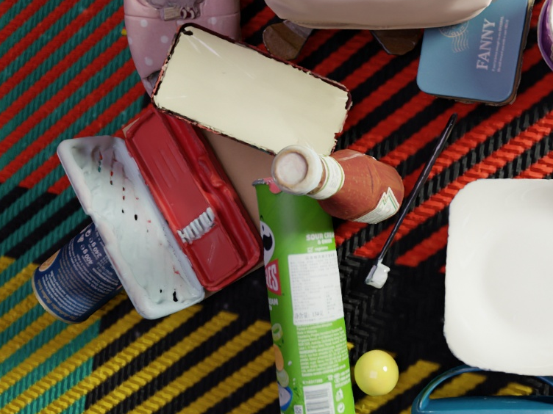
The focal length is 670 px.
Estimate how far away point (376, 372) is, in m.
0.591
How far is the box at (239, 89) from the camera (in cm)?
61.2
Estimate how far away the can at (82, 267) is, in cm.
69.6
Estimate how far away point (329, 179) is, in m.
0.522
